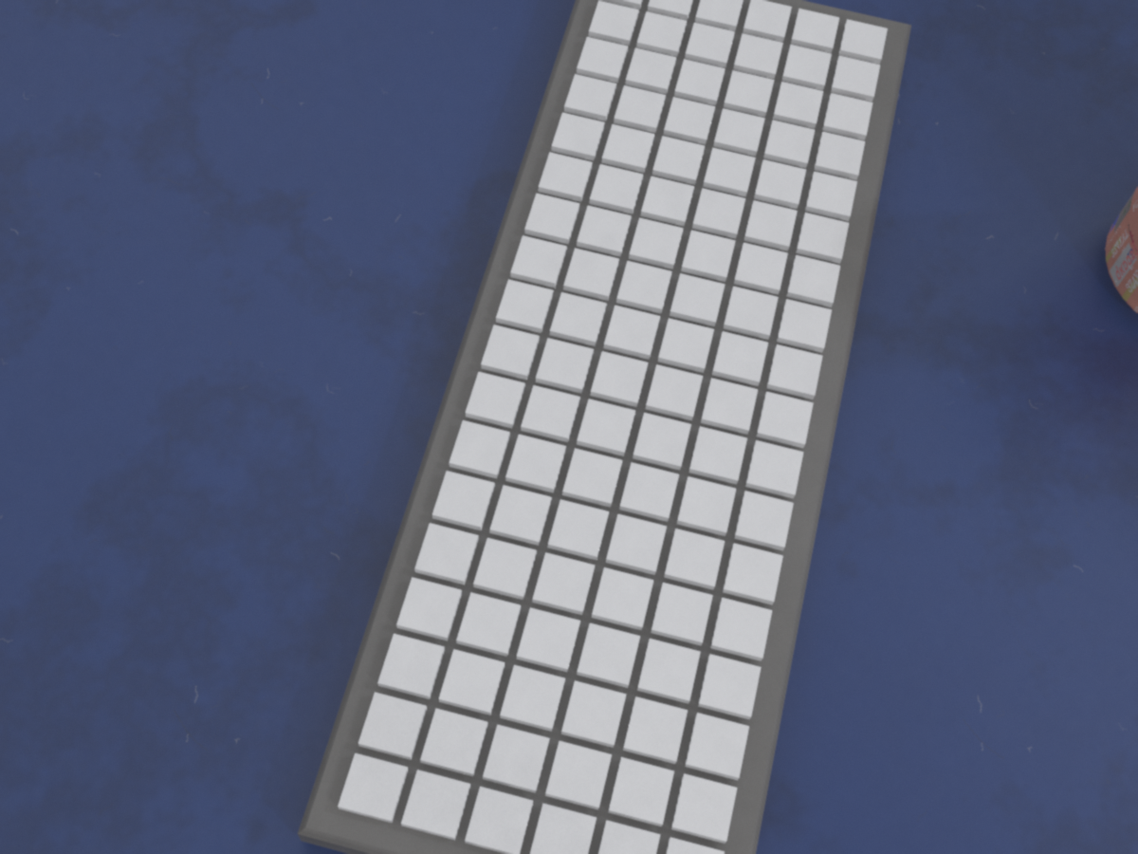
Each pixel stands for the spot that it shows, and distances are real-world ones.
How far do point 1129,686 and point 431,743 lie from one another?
0.733ft

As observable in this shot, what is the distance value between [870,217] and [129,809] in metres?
0.32

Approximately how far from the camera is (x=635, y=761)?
43.1 cm

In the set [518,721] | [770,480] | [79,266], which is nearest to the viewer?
[518,721]

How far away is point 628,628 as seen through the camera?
45.3 cm

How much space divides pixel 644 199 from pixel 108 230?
19.3cm

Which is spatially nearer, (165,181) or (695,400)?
(695,400)

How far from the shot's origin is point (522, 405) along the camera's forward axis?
1.598 feet

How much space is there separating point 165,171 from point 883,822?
339 mm

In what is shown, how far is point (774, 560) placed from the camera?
0.46 meters

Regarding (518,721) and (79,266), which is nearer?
(518,721)

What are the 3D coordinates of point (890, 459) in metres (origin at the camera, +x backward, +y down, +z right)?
(-0.501, 0.011, 0.110)

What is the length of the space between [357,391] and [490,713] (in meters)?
0.13

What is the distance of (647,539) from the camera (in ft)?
1.52

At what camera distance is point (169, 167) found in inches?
21.28

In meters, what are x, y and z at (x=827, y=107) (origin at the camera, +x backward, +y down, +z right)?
(-0.552, -0.120, 0.098)

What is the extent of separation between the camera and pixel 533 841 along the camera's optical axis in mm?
419

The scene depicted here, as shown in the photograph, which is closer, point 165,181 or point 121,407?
point 121,407

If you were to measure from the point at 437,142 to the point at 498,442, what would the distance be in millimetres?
138

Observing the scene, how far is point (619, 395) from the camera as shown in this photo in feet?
1.60

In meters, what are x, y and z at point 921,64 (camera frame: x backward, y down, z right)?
(-0.582, -0.145, 0.140)

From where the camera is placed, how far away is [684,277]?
510mm

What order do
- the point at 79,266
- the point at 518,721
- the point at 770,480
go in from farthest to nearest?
the point at 79,266 > the point at 770,480 > the point at 518,721
